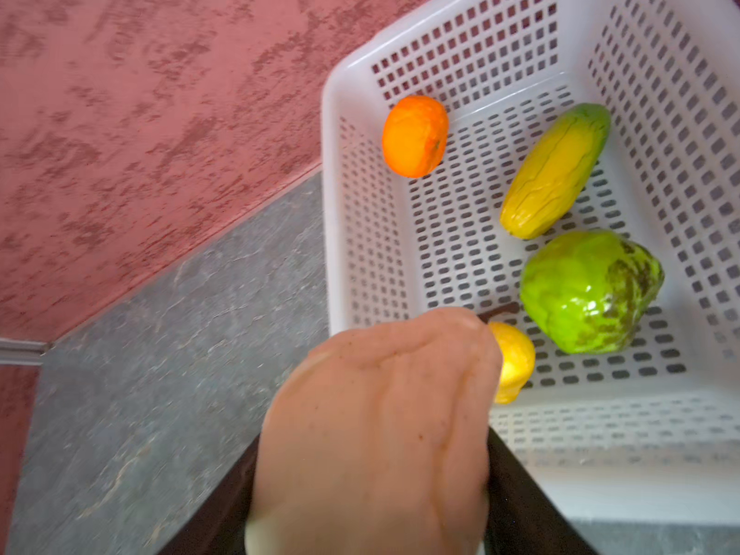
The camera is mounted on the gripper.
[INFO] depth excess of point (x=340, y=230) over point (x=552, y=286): 58 mm
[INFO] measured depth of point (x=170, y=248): 531 mm
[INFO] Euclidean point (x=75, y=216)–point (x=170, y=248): 129 mm
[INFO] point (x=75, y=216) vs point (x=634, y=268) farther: Point (x=75, y=216)
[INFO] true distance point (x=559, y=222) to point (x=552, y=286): 101 mm
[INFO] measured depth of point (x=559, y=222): 269 mm
